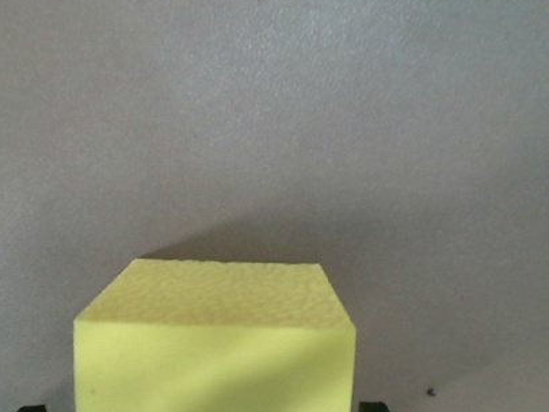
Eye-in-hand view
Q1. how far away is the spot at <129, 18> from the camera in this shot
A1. Roughly 15.7 cm.

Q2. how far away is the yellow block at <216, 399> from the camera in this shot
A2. Roughly 10.5 cm.

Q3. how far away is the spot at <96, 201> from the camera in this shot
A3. Roughly 16.3 cm.

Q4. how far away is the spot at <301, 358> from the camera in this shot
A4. Roughly 10.6 cm.

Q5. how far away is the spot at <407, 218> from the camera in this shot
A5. Roughly 16.8 cm.

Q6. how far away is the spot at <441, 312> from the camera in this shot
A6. Roughly 17.3 cm.

